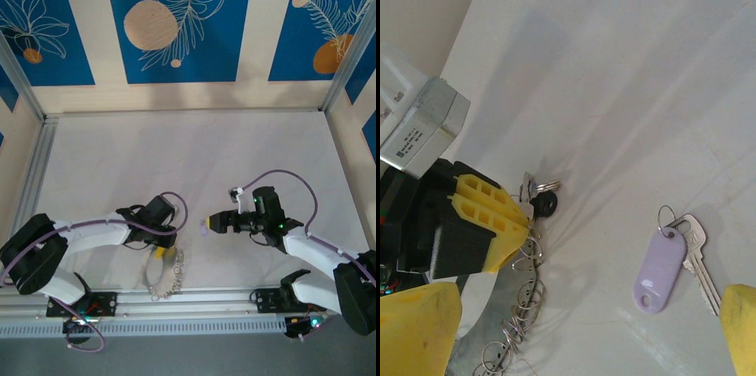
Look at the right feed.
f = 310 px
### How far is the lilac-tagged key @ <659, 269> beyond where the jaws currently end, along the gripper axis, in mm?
63 mm in the pointing direction.

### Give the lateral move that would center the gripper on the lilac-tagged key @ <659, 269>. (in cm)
For the lilac-tagged key @ <659, 269>: 3.8 cm to the right.

